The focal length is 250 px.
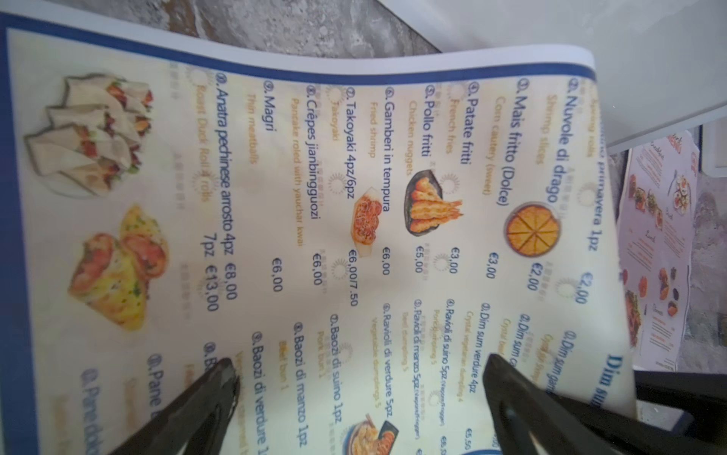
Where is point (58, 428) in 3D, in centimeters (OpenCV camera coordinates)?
(-9.5, 6.0, 8.0)

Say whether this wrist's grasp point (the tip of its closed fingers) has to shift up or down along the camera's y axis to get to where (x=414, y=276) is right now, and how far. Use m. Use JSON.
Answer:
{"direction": "up", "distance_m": 0.024}

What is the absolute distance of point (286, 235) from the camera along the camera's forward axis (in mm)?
110

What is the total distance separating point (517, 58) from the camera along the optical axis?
0.357 feet

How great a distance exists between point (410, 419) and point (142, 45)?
7.69 inches

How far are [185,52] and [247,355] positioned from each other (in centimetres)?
11.2

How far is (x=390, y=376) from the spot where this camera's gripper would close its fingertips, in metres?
0.047

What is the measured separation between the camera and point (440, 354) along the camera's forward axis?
140 millimetres

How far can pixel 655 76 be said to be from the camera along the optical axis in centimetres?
14.3

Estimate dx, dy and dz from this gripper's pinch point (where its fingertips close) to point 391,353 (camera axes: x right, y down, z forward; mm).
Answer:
(16, 12, 37)

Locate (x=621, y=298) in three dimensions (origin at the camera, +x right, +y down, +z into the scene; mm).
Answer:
(116, 31, 112)

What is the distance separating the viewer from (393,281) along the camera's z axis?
0.429 feet

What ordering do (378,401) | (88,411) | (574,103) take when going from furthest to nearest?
(378,401) > (574,103) > (88,411)

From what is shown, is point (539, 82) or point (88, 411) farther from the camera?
point (539, 82)

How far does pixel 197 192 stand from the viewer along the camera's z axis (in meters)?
0.096

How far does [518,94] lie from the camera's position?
0.110m

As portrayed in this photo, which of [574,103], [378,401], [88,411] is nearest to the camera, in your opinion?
[88,411]

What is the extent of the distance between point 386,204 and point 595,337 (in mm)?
111

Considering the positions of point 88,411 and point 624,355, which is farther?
point 624,355

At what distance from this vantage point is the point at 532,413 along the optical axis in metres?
0.070

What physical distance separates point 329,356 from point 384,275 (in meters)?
0.044

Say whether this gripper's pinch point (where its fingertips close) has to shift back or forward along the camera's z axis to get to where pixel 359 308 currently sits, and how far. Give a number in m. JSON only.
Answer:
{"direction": "forward", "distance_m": 0.029}

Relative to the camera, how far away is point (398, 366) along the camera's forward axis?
0.134 metres

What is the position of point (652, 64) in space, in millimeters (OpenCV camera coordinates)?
(157, -80, 136)

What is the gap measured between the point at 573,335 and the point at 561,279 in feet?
0.087

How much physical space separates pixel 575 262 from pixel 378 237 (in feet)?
0.291
